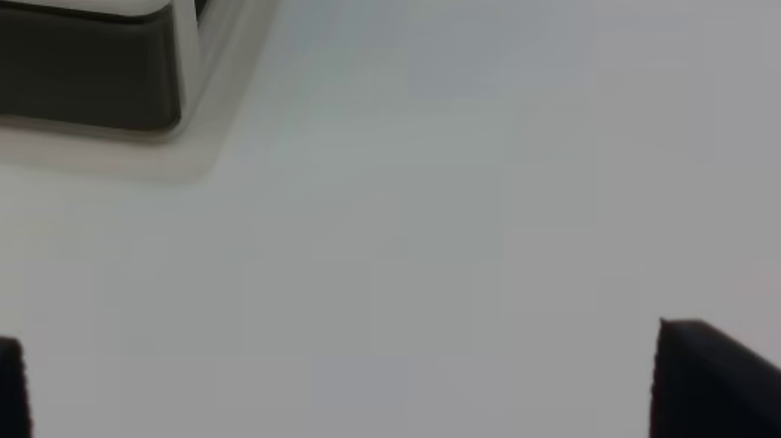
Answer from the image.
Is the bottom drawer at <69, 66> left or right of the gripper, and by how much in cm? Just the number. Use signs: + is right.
-11.9
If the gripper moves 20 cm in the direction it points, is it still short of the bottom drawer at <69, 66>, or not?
Yes
